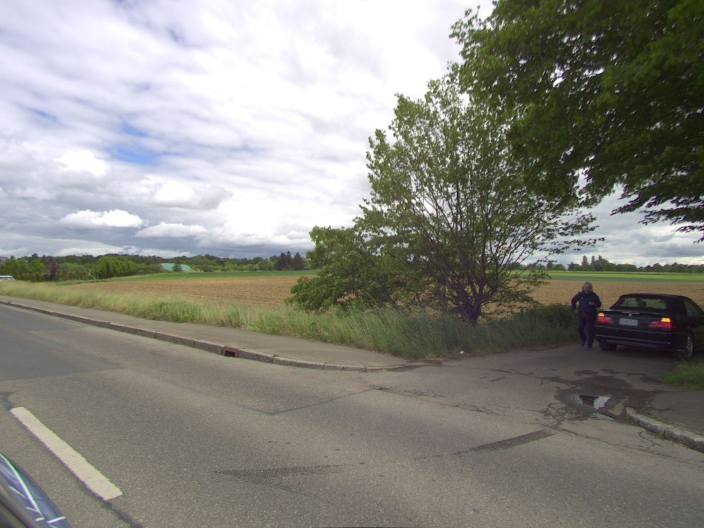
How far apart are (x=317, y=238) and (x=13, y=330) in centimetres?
900

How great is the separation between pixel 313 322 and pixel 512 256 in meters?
7.18

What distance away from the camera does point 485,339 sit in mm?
10225

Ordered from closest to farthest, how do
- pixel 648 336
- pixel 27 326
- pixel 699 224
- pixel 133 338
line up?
pixel 648 336 < pixel 699 224 < pixel 133 338 < pixel 27 326

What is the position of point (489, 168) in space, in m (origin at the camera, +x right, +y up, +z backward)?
(3.78, 2.54, -11.89)

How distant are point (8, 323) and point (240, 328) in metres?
8.65

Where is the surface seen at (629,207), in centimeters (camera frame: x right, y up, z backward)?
(632, 124, -972)

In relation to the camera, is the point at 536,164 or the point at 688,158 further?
the point at 536,164

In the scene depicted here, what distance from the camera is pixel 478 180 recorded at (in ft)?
40.9

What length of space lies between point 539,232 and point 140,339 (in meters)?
12.7

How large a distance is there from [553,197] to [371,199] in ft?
21.4

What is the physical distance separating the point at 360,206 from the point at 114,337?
29.7 feet

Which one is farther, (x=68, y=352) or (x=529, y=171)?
(x=529, y=171)

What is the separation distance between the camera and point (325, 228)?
51.7 ft

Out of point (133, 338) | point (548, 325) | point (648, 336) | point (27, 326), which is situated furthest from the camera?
point (27, 326)

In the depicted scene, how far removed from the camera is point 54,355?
8.68 m

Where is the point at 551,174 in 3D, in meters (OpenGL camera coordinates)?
(5.17, 2.26, -11.13)

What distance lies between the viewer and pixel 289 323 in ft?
36.0

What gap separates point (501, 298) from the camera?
15.7 metres

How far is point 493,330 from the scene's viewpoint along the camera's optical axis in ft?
35.8

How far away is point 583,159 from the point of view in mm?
10142

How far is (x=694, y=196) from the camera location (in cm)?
738

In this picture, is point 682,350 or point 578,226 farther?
point 578,226
